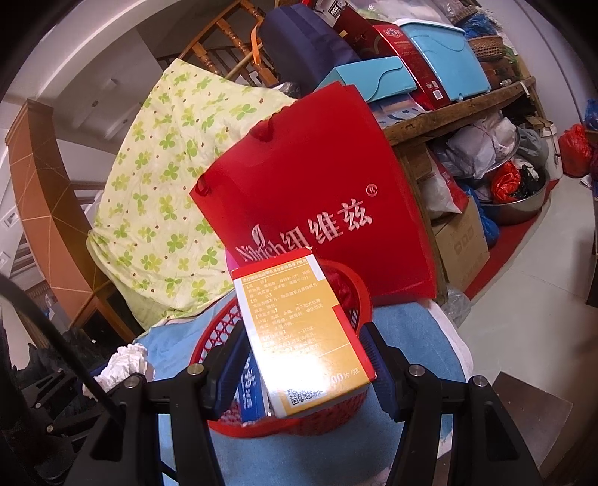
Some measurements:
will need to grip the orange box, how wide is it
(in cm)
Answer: Best guess: 4.6 centimetres.
